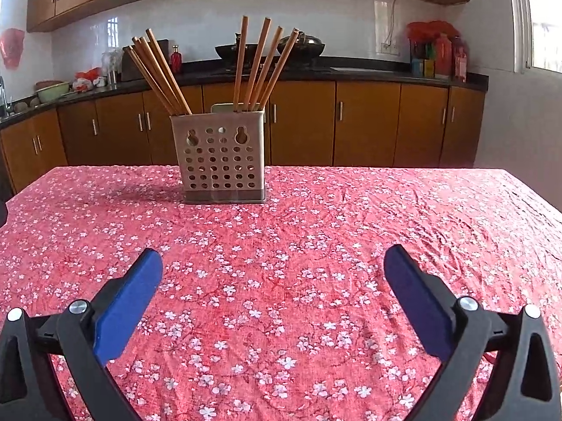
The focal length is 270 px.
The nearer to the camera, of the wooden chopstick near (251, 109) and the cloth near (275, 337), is the cloth.
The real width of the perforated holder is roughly 13 centimeters.
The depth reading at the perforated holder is 37 centimeters.
